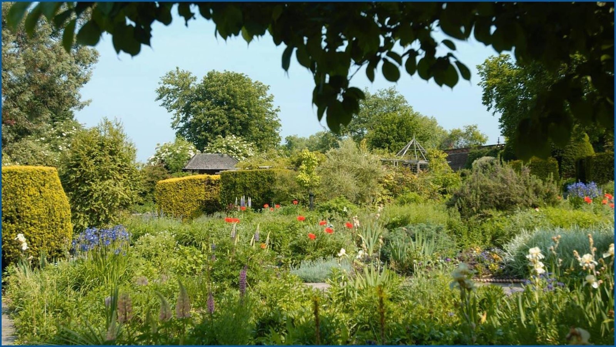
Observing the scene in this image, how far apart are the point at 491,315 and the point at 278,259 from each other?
3623 mm

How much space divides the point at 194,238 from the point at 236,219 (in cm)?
208

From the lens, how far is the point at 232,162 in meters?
29.6

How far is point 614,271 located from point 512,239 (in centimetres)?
294

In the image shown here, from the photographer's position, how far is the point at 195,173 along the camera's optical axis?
26.3m

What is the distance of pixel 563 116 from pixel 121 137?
10.3 m

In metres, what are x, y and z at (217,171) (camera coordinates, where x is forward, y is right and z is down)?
(28.05, -5.62, -0.11)

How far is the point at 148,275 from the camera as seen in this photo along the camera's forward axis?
16.6 feet

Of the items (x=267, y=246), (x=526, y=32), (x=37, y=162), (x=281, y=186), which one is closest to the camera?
(x=526, y=32)

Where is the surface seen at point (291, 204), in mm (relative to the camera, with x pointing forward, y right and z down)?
(12273, -457, 855)

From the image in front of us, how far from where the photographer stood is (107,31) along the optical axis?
145cm

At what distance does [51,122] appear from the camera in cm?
2645

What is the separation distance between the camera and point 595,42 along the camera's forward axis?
6.31ft

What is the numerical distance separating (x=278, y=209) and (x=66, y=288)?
6.88 m

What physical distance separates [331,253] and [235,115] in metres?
29.3

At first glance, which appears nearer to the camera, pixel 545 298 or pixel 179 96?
pixel 545 298

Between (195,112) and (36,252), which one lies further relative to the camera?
(195,112)

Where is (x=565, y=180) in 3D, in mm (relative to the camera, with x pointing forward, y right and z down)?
(16953, 9706, 254)

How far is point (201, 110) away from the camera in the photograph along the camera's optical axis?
1389 inches

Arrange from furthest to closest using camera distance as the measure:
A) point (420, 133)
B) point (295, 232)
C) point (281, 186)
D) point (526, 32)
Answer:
point (420, 133) → point (281, 186) → point (295, 232) → point (526, 32)

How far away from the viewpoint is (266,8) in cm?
156

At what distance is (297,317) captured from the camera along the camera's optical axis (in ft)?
11.0

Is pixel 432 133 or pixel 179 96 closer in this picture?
pixel 179 96
